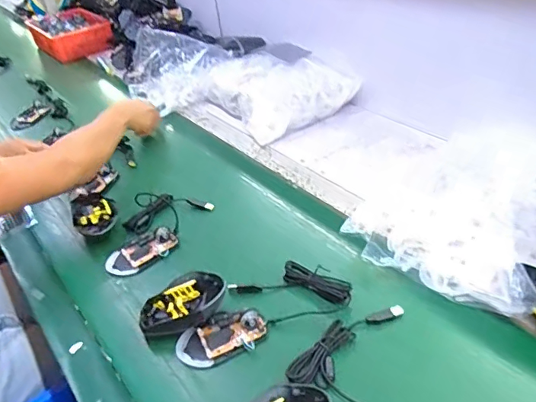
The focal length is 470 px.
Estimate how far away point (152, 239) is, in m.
0.739
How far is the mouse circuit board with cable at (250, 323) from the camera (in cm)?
60.7
